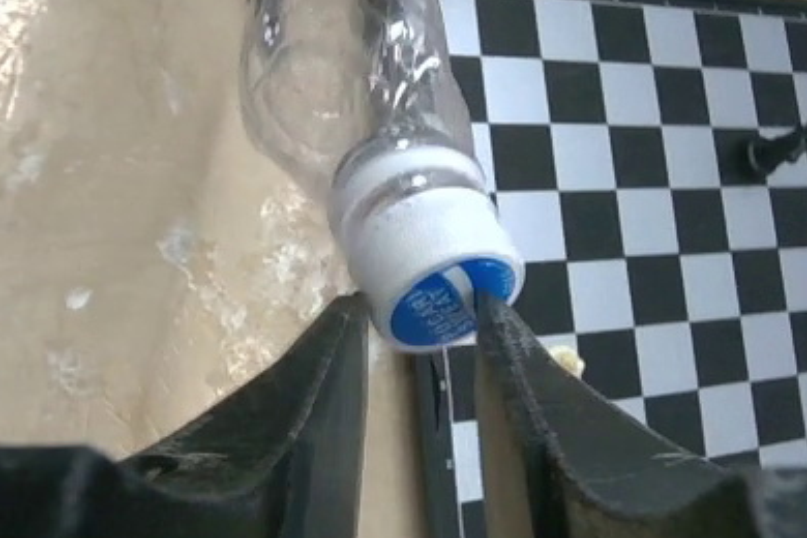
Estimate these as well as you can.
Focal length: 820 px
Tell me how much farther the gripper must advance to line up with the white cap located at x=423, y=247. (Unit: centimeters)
0.5 centimeters
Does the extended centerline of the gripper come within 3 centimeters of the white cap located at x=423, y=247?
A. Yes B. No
A
